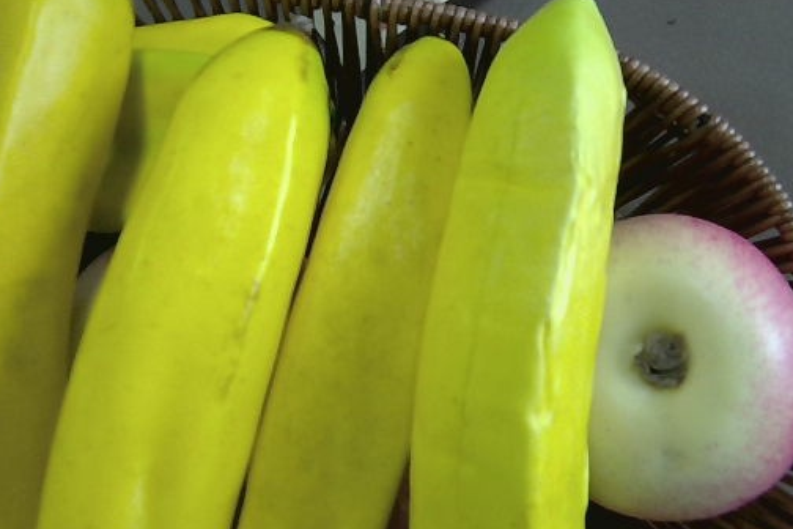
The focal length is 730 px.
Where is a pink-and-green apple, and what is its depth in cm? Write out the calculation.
Location: (708, 361)
Opposite edges: (691, 519), (724, 229)
Size in the image = sqrt((724 - 691)^2 + (519 - 229)^2) = 292 px
Actual size ≈ 7.2 cm
Depth = focal length * actual size / size in the image = 730 * 7.2 / 292 = 18.0 cm
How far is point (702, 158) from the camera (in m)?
0.215
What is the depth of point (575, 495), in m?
0.157
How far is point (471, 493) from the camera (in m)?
0.150
